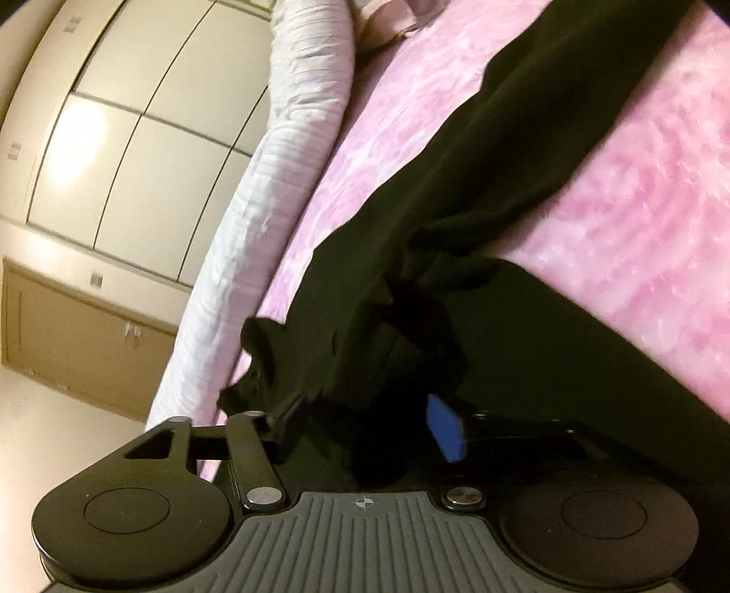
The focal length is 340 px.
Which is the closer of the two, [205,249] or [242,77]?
[242,77]

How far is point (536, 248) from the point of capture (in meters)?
0.143

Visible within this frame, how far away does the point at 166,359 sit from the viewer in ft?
6.607

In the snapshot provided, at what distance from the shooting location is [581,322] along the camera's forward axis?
0.108 m

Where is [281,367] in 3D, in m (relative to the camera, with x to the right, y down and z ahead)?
(-0.089, 0.059, 0.378)

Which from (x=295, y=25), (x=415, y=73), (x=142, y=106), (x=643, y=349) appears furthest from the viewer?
(x=142, y=106)

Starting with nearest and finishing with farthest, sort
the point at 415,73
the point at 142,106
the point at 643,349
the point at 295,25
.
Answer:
the point at 643,349 → the point at 415,73 → the point at 295,25 → the point at 142,106

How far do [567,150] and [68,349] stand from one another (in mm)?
2680

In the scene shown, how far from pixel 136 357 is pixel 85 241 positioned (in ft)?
2.760

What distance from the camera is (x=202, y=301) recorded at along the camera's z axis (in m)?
0.585

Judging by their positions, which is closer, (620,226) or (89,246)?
(620,226)

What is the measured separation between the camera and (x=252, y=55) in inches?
57.11

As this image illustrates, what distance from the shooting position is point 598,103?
11.5 centimetres

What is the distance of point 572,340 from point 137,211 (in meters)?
2.142

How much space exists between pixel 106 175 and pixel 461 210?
215.3 cm

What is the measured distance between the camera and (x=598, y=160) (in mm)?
118

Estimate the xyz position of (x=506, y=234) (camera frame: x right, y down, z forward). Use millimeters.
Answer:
(66, -37, 145)

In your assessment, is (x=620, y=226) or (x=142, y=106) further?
(x=142, y=106)

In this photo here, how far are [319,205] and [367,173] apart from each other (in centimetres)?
12.8

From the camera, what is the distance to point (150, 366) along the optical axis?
199.3 centimetres

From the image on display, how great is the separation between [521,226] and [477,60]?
0.698 ft

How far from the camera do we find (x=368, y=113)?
1.455 feet

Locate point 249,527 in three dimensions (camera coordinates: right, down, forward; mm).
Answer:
(-19, 37, 49)
